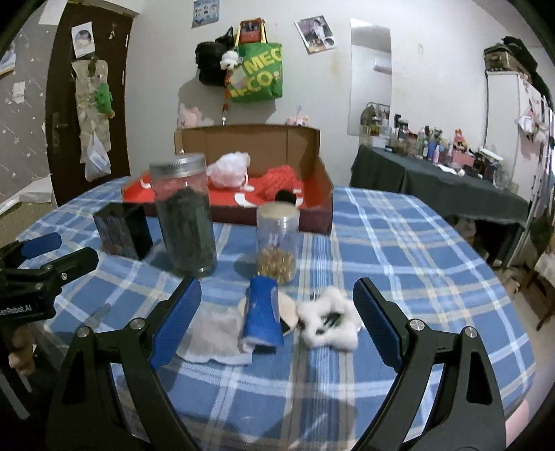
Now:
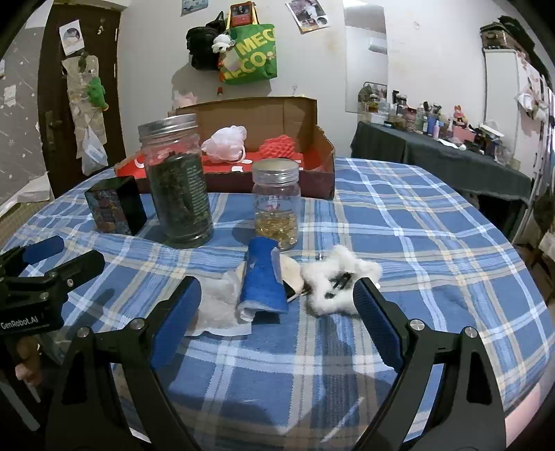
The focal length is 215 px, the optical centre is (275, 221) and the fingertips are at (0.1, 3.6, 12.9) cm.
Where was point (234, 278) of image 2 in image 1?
[237, 313]
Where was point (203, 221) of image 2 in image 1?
[208, 255]
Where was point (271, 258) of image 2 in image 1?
[270, 299]
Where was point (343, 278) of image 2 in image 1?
[333, 316]
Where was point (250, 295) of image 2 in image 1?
[252, 331]
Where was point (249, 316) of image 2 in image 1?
[250, 348]
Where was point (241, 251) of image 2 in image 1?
[243, 286]
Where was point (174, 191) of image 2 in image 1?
[182, 226]
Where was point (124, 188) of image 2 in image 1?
[132, 216]
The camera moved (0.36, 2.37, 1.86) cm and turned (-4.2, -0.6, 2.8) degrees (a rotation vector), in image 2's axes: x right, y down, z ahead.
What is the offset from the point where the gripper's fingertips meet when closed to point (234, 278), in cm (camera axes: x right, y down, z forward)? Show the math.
Same point in image 1: (237, 313)
Lens distortion: too large to triangulate
Depth by eye ≈ 15.0 cm
Right of the camera ≈ -3.0 cm
Down from the camera ≈ 4.2 cm
From the fingertips = (right, down, depth) − fingertips = (-3.0, 4.2, 15.0) − (0.1, 3.6, 12.9) = (-3.1, 0.6, 2.1) cm
Is that point where the fingertips would close? no
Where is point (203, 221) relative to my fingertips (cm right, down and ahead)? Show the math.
Same point in image 1: (208, 255)
Lens distortion: too large to triangulate
Depth by eye ≈ 20.4 cm
Right of the camera ≈ -7.1 cm
Down from the camera ≈ 0.0 cm
From the fingertips = (right, down, depth) − fingertips = (-7.1, 0.0, 20.4) − (0.1, 3.6, 12.9) = (-7.2, -3.6, 7.5) cm
Is that point where the fingertips would close? no
